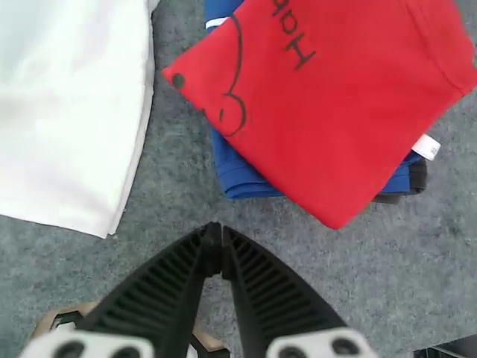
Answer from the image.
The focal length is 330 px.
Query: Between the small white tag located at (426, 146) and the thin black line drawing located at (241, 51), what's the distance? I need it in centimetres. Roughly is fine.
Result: It's about 14 cm.
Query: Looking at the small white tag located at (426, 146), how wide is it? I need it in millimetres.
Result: I'd estimate 16 mm.
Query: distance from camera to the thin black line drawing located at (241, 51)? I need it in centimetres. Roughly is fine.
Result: Approximately 20 cm.
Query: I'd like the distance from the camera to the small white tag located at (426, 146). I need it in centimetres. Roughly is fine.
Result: Somewhere near 22 cm.
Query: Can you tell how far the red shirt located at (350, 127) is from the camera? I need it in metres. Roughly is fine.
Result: Looks like 0.21 m.
